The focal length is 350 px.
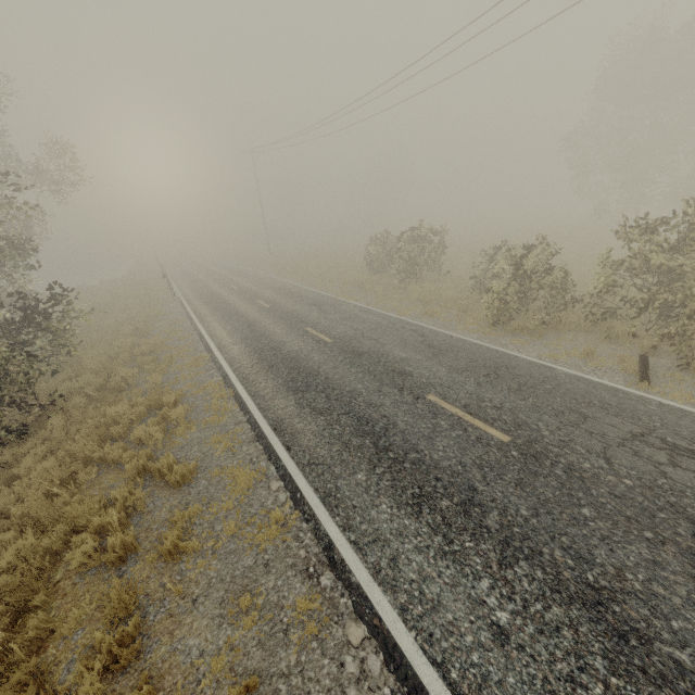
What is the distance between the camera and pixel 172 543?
5.39m

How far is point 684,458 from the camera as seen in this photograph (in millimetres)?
5695

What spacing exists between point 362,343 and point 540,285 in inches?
264

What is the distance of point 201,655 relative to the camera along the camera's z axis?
4137 millimetres

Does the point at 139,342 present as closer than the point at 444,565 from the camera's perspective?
No

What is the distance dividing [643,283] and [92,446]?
15.0 m

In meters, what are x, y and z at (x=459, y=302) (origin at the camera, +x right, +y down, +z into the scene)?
(5.07, -2.03, 15.67)

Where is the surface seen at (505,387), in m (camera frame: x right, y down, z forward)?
(3.82, 0.96, 8.40)

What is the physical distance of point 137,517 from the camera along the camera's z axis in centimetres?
629

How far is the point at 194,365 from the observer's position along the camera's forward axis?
1273cm

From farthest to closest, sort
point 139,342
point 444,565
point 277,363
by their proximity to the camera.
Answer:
point 139,342 → point 277,363 → point 444,565

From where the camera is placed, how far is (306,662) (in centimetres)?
394

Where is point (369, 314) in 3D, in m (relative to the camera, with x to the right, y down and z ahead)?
(1.00, -1.48, 15.55)

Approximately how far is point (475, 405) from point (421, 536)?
11.8 feet

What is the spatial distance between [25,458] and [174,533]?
530cm

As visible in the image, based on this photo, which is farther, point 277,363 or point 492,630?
point 277,363

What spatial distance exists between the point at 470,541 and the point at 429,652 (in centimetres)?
147

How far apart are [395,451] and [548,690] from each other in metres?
3.76

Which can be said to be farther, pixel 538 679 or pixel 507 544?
pixel 507 544

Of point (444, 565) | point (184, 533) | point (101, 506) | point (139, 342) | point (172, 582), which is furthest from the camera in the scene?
point (139, 342)

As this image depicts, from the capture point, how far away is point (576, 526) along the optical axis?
480 cm
